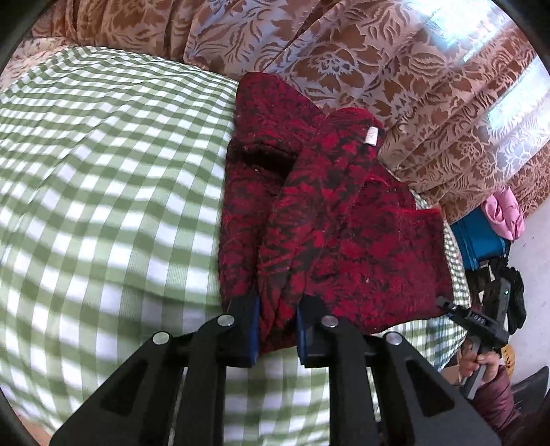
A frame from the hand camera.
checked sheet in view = YES
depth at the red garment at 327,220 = 114 millimetres
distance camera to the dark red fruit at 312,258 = no dark red fruit in this image
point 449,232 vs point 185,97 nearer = point 185,97
